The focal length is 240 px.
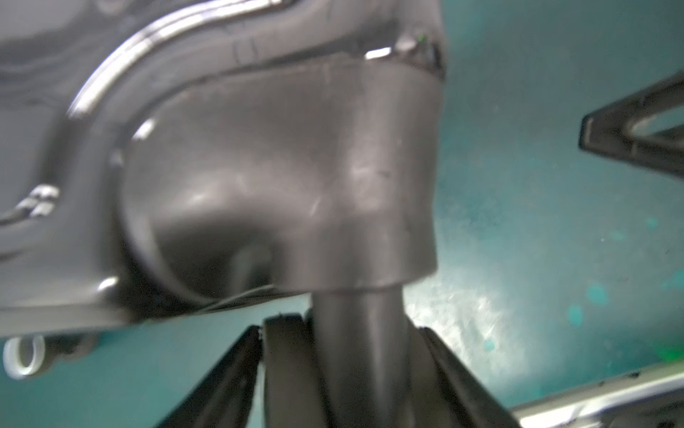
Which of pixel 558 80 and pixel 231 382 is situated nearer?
pixel 231 382

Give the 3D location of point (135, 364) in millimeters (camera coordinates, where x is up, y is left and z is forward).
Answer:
(-168, 237, 276)

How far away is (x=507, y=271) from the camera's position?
242 millimetres

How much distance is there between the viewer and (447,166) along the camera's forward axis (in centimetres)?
26.4

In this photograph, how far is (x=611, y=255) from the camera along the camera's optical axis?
23.3cm

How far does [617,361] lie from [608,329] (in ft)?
0.09

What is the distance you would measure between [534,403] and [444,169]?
22.6cm

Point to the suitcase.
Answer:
[258,167]

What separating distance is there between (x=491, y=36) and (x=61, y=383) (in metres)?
0.64

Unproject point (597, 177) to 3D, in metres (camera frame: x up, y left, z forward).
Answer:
(0.031, -0.264, 0.243)

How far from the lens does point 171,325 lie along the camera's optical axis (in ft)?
0.91

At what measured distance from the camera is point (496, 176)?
0.840 ft

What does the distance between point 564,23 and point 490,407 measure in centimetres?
38.6

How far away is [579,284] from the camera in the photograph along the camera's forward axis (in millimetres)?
233

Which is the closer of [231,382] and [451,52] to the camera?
[231,382]

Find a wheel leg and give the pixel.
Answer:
[360,314]

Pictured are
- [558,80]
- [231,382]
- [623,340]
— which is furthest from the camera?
[558,80]

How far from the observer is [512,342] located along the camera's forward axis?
0.767 feet

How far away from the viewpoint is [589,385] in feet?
0.73
